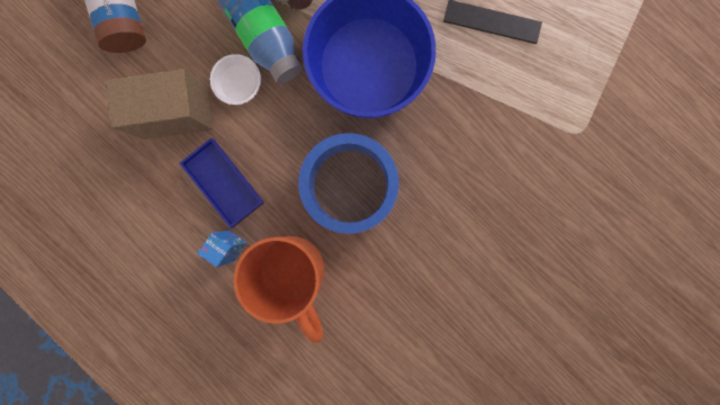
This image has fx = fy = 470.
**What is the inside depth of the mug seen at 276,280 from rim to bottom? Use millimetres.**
81

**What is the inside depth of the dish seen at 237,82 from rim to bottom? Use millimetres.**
11

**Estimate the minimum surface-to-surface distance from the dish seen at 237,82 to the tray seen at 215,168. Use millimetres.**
39

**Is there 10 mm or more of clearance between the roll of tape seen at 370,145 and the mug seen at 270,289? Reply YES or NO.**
YES

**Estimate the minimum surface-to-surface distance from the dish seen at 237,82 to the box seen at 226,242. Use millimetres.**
130

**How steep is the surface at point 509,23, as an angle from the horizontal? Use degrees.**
0

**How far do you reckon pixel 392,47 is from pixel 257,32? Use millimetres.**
140

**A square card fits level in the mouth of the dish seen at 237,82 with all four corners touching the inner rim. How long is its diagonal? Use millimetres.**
47

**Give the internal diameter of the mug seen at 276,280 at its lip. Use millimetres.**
69

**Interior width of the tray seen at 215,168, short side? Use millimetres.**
38

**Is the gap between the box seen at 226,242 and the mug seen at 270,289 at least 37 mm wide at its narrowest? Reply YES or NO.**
NO

